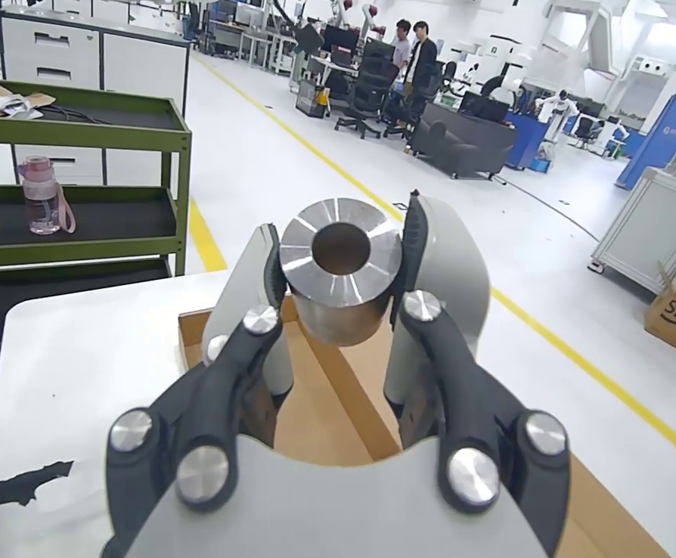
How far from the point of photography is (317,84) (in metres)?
4.05

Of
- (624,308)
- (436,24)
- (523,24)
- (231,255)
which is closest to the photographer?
(231,255)

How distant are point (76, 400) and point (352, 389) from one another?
0.37m

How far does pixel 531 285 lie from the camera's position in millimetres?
2081

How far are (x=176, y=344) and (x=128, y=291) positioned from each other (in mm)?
155

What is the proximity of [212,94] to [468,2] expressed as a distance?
4.44 metres

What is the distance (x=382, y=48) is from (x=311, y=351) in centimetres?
402.9

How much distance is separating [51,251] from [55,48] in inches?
39.47

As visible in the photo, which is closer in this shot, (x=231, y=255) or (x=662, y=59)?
(x=231, y=255)

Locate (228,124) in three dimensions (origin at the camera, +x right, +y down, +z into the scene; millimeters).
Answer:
(-1057, -1470, 3305)

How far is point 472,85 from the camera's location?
3315 millimetres

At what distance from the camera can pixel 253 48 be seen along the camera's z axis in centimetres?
535.7

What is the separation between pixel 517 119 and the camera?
3.72 metres

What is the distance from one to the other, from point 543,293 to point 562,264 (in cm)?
54.2

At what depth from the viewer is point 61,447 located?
0.46 meters

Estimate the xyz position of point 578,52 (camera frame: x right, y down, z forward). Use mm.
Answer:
(3677, -3422, 4739)

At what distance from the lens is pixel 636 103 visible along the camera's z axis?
4.90 m

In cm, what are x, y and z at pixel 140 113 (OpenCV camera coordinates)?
(-60.2, -49.8, 104.3)

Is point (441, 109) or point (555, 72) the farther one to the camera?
point (555, 72)

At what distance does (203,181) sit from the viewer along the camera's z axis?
7.642ft

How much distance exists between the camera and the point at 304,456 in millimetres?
511

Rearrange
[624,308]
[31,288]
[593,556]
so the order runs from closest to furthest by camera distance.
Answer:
[593,556] → [31,288] → [624,308]

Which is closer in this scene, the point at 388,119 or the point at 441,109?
the point at 441,109
